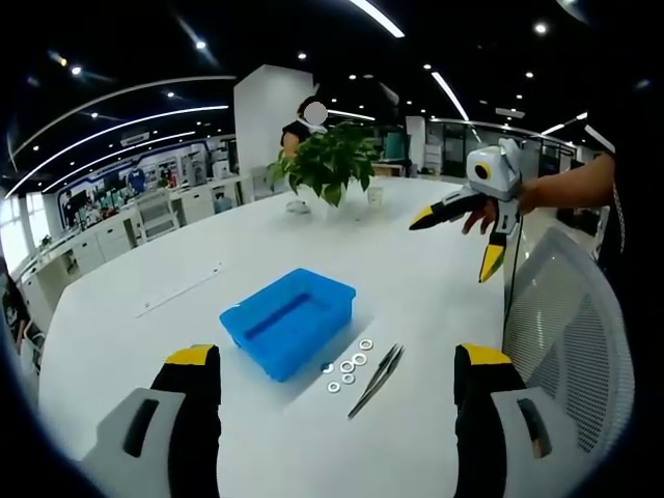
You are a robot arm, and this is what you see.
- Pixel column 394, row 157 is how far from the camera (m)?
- Somewhere near 1.750m.
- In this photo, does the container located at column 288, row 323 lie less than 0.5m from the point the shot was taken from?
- Yes.
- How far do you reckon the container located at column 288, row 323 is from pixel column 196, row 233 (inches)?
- About 26.3in, straight-line.
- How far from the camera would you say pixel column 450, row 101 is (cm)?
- The camera is 394.1cm from pixel column 450, row 101.
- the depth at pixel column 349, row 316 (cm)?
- That's 32.2cm.
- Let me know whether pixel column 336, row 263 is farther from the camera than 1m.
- No.
